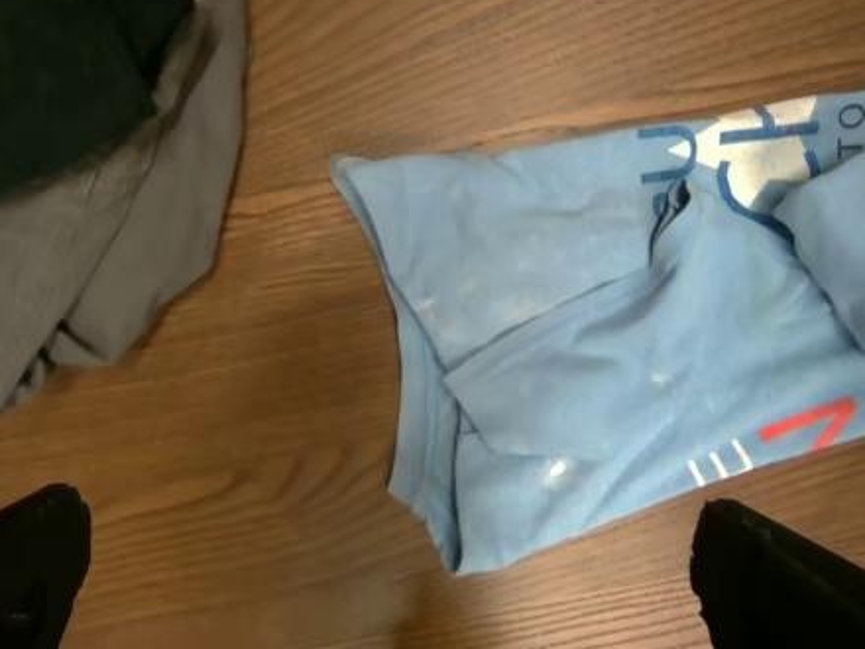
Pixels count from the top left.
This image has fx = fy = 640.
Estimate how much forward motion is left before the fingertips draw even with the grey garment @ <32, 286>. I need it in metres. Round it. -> 0.20
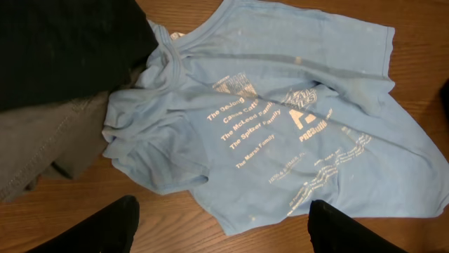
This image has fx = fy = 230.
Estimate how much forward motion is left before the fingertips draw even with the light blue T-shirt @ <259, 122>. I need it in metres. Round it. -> 0.28
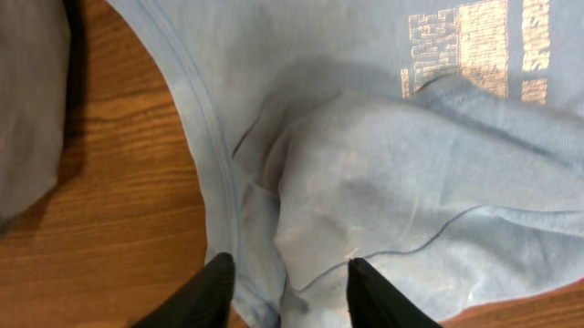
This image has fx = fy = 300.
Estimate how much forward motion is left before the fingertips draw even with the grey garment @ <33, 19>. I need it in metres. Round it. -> 0.08
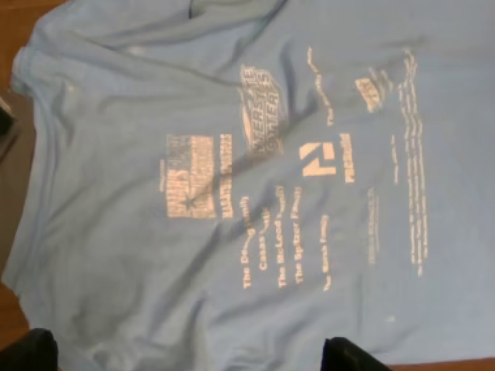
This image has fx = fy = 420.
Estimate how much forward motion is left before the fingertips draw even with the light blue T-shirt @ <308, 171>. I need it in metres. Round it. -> 0.36
